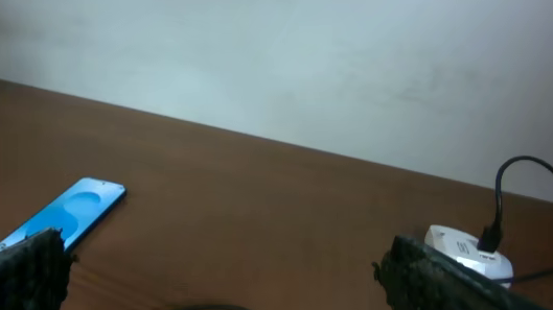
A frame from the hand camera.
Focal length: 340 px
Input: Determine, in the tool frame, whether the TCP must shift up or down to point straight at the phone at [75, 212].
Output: Down
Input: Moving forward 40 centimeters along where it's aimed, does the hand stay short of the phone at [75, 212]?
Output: No
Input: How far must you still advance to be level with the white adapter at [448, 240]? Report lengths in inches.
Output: 8.2 inches
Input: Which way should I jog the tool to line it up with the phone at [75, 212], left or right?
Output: Left
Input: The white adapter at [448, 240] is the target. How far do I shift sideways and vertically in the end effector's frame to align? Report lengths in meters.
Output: Right: 0.236 meters, down: 0.194 meters
